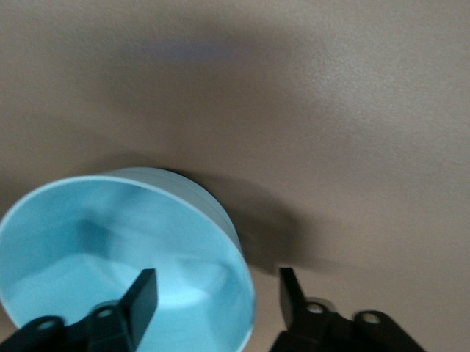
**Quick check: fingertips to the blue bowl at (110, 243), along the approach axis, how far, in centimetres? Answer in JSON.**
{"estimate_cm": 0.9}

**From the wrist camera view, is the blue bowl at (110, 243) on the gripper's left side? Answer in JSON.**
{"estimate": true}

